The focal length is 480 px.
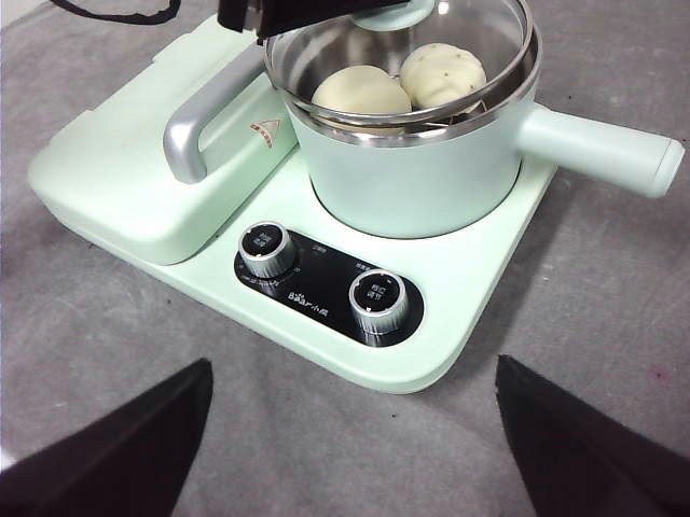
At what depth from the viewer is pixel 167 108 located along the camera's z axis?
1.268 feet

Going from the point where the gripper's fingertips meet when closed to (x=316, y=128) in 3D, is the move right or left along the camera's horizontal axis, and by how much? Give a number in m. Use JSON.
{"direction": "left", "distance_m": 0.022}

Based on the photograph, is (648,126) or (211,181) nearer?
(211,181)

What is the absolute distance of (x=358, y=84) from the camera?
12.01 inches

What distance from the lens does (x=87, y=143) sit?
1.232 ft

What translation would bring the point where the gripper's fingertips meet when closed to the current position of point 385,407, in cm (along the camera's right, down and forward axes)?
(1.9, 6.7, 18.6)

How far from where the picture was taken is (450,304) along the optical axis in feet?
0.94

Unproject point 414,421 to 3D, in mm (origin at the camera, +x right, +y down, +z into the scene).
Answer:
(38, 102, 302)

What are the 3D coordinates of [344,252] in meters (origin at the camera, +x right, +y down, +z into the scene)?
(-0.006, -0.003, 0.319)

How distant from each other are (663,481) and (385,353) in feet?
0.67

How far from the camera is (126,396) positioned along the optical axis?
1.118 ft

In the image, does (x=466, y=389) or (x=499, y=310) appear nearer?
(x=466, y=389)

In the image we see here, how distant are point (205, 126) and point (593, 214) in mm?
291

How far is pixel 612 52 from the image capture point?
48.6 centimetres

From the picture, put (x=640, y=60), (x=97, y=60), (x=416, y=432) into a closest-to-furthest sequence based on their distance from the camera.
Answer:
(x=416, y=432) < (x=640, y=60) < (x=97, y=60)

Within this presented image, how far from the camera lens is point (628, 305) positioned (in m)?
0.33

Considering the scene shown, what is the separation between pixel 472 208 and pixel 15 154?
1.660 feet

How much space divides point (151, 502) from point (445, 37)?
325 millimetres

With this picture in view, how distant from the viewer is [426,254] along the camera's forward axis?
30.8 cm

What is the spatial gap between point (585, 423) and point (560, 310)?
0.26 meters

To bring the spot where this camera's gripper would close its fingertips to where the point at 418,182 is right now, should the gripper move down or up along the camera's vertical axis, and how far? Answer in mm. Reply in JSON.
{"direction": "up", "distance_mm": 72}

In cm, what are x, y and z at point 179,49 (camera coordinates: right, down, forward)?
(-15.8, -18.9, 44.3)

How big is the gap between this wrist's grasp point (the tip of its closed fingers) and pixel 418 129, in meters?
0.16

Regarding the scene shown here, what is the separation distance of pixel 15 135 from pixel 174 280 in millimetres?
378

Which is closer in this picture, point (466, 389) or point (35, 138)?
point (466, 389)

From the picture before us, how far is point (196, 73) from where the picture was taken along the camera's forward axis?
1.350 ft

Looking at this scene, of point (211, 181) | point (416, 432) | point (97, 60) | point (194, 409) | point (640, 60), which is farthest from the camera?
point (97, 60)
